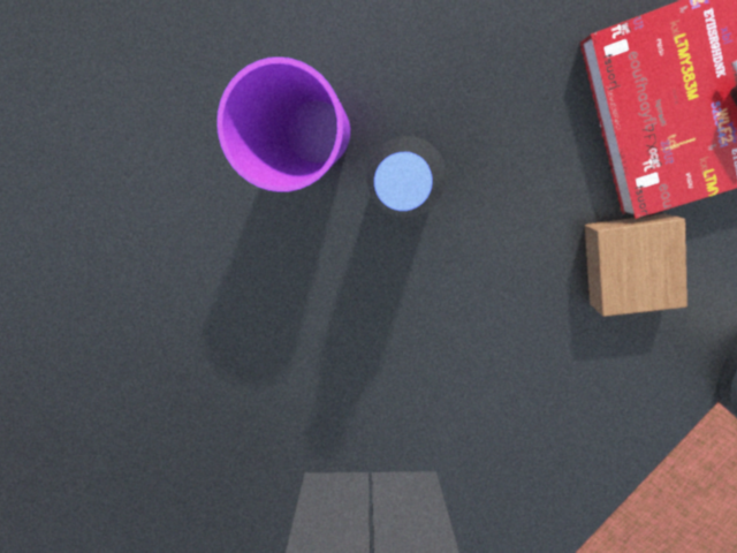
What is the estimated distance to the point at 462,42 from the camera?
388mm

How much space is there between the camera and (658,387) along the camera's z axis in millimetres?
435

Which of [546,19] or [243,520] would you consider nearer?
[546,19]

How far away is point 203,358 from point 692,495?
1.34 metres

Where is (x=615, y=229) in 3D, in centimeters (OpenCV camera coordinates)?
(17.8, -3.4, 37.8)

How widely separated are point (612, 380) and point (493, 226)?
16.5cm

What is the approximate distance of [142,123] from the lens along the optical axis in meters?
0.43

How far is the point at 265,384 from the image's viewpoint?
472 mm

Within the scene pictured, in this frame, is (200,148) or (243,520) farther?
(243,520)

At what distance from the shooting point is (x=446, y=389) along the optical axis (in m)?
0.46

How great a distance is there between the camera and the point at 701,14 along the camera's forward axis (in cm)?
34.5

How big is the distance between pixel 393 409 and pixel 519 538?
171mm

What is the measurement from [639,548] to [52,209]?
1.52m

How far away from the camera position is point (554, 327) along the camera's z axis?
17.01 inches

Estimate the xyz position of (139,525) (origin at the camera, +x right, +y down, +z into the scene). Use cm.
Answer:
(-23.5, 25.6, 52.6)

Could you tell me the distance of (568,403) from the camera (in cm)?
44.7
